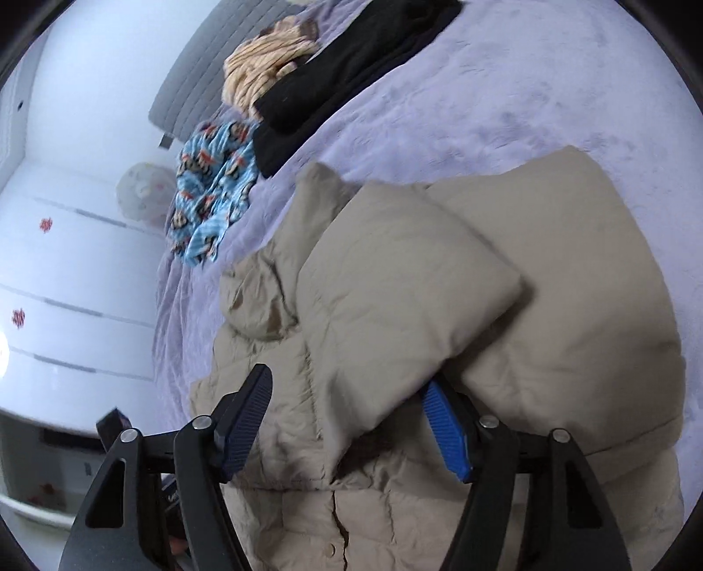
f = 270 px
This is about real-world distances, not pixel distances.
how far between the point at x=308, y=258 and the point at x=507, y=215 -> 14.4 cm
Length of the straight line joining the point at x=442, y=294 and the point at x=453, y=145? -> 16.8 cm
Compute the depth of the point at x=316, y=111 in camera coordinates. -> 36.0 cm
